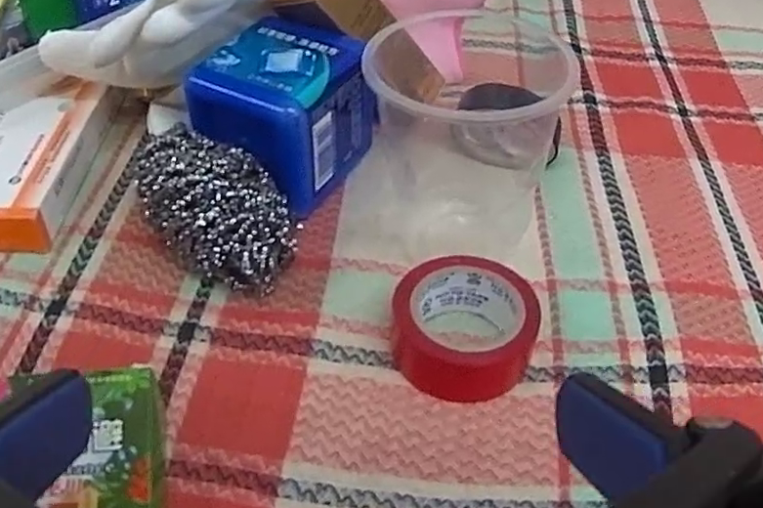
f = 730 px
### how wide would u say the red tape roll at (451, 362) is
4.5cm

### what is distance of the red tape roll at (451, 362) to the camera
20.4cm

